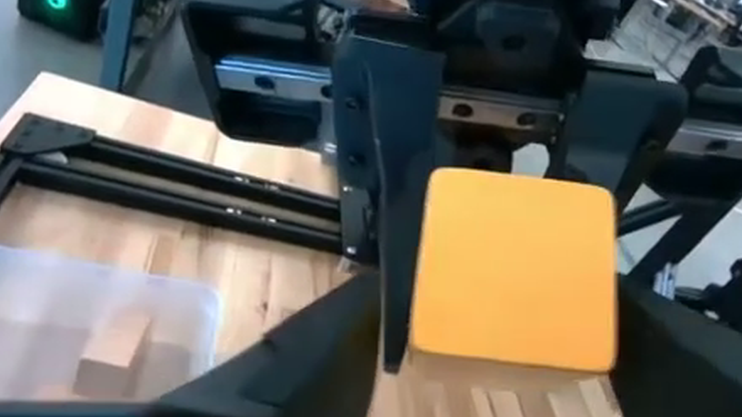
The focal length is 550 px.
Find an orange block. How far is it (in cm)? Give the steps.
Location: (515, 294)
Opposite edges: (419, 270), (615, 289)
Size in the image = sqrt((615 - 419)^2 + (289 - 270)^2) = 197 px
Actual size: about 3.3 cm
Depth = focal length * actual size / size in the image = 550 * 3.3 / 197 = 9.2 cm
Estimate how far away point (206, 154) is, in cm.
63.1
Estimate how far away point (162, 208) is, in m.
0.539
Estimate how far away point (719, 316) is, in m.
0.899
